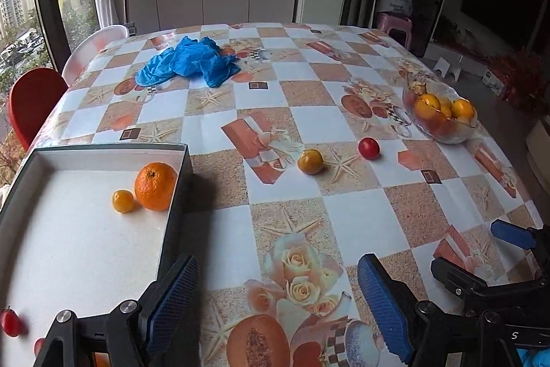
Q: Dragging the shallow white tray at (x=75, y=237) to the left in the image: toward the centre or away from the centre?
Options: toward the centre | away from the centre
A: away from the centre
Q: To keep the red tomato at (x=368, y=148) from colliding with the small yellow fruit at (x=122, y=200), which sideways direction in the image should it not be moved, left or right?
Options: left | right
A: left
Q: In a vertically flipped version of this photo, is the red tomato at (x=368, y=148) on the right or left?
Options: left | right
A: right
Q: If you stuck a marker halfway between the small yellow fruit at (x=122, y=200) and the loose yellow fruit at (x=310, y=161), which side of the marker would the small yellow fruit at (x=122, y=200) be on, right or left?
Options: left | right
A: left
